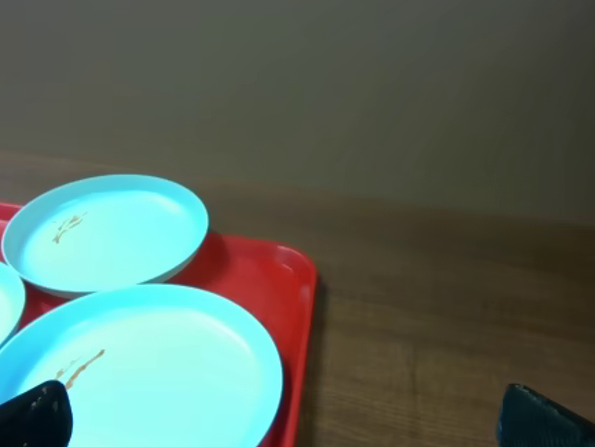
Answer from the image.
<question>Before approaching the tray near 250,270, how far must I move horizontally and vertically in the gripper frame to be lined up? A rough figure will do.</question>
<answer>left by 3 centimetres; down by 13 centimetres</answer>
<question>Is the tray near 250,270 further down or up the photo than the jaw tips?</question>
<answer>up</answer>
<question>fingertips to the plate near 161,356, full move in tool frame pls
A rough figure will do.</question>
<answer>left by 9 centimetres; down by 14 centimetres; forward by 18 centimetres</answer>
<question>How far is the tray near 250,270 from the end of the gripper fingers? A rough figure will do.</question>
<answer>~34 centimetres</answer>
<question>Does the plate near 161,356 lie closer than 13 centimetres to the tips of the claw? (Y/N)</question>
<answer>N</answer>
